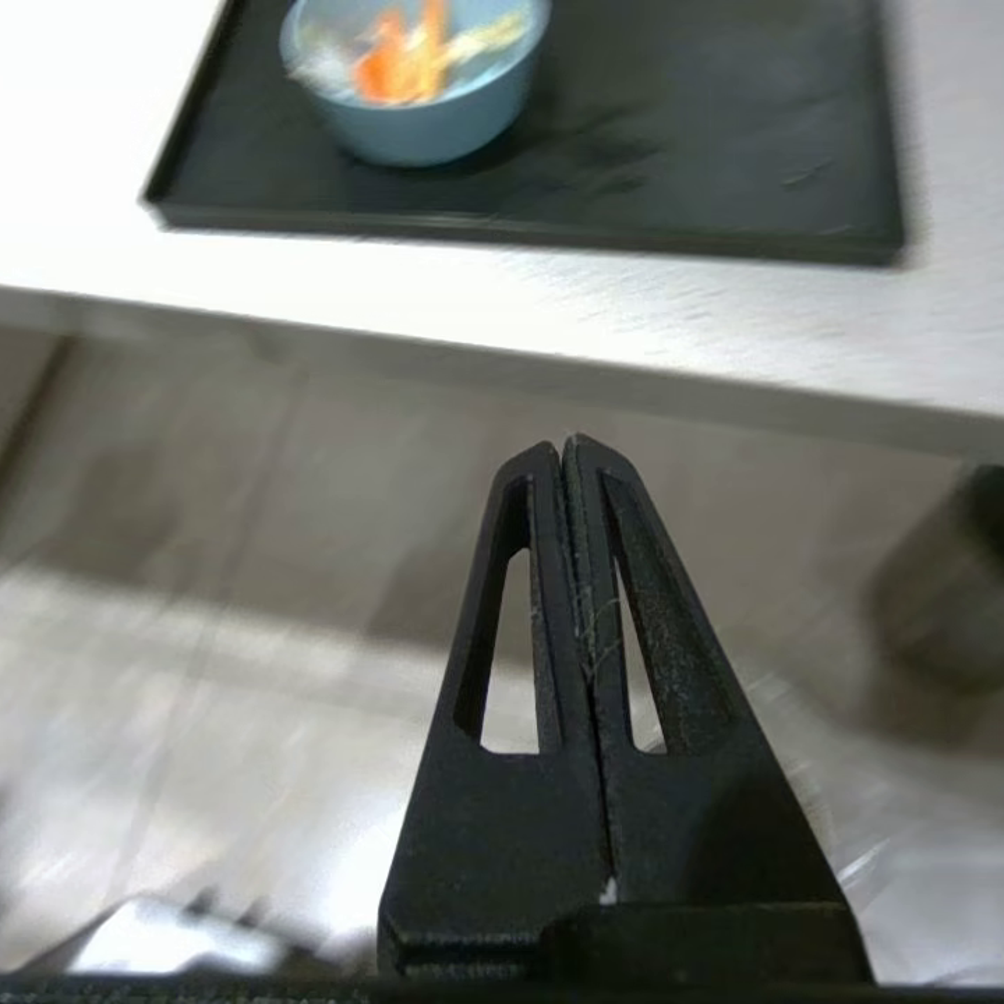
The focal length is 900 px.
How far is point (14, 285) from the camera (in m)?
0.438
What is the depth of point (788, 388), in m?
0.388
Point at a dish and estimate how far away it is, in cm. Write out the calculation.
Location: (432, 133)
Opposite edges: (296, 84), (530, 84)
Apparent size = 530 - 296 = 234 px
Real size ~ 11.2 cm
Distance = focal length * real size / apparent size = 900 * 11.2 / 234 = 43.1 cm
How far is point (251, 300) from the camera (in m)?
0.424
